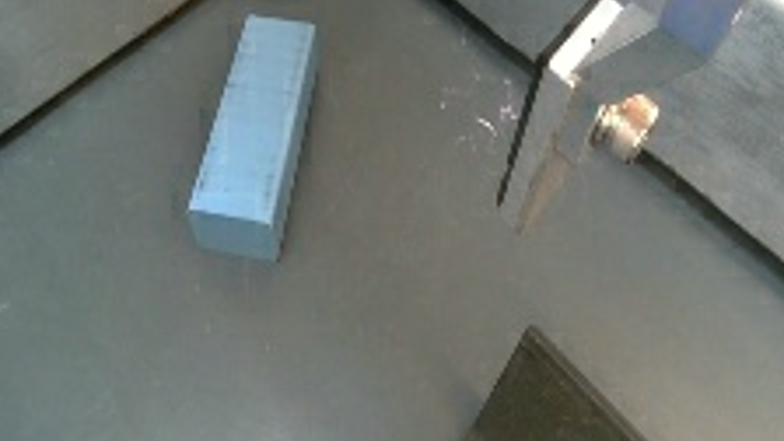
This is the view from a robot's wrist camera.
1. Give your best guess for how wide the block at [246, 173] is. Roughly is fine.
4 cm
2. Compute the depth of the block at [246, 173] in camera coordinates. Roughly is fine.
26 cm
